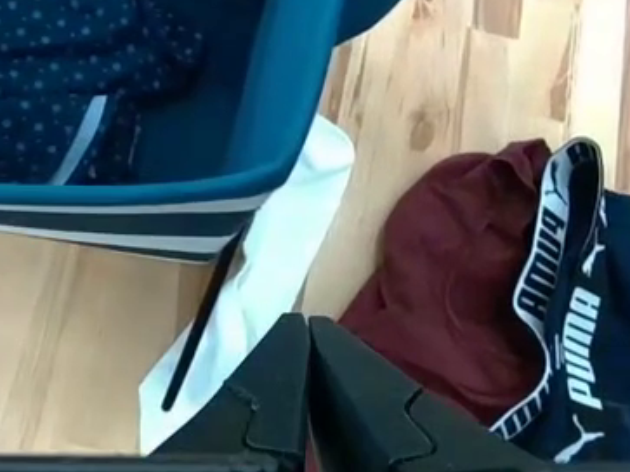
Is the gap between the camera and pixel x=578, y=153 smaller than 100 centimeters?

yes

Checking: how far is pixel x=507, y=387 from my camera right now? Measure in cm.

36.0 centimeters

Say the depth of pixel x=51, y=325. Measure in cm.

36.0 centimeters

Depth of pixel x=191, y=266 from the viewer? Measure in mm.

387 millimeters

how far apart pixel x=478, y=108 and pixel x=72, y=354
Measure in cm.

35.7 centimeters

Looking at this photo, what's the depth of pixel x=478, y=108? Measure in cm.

46.3 centimeters

